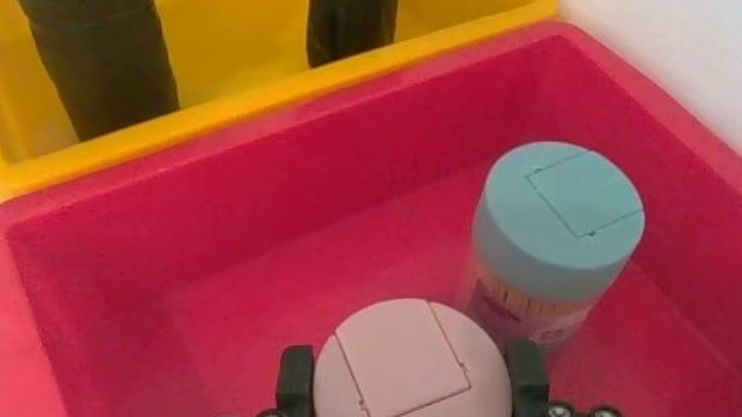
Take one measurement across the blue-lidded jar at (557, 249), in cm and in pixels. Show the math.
Real size ≈ 4.4 cm
Edges: (473, 221), (620, 270)
Size in pixels = √((620 − 473)² + (270 − 221)²) = 155 px
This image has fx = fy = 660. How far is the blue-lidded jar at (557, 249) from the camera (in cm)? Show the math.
Depth = focal length × real size ÷ size in pixels = 660 × 4.4 ÷ 155 = 18.7 cm
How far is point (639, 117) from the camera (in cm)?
25.2
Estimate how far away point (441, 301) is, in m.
0.265
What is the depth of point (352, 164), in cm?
26.3
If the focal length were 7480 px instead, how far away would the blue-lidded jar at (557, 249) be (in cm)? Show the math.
Depth = focal length × real size ÷ size in pixels = 7480 × 4.4 ÷ 155 = 212.3 cm
